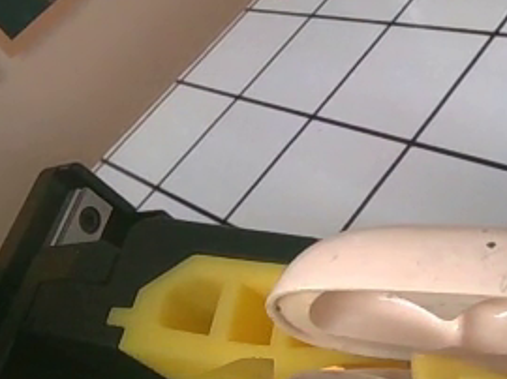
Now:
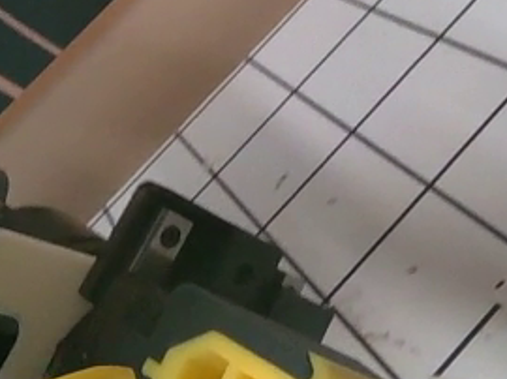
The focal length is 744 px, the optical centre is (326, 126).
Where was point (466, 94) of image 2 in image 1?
[346, 169]
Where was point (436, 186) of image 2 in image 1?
hidden
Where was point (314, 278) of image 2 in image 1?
out of view
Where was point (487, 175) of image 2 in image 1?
hidden
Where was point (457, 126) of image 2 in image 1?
[339, 203]
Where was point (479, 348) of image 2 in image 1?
out of view
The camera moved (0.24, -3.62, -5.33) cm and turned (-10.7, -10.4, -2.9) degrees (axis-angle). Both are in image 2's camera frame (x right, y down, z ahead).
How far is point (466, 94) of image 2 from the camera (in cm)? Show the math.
In image 1: (346, 169)
Lens distortion: small
Corrected for the turn = (346, 169) rotated by (10.7, 10.4, 2.9) degrees = (486, 33)
Shift in y = 33 - 94 = -61 px
Pixels from centre = 33 - 126 = -93 px
Depth = (focal length * move down - pixels from centre * move ahead) / shift = (744 * (-3.62) - (-93) * (-5.33)) / (-61) = (-2693.28 - 495.69) / (-61) = -3188.97 / (-61) = 52.3 cm
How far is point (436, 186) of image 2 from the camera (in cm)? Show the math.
In image 1: hidden, so can't triangulate
Depth ≈ 48.4 cm
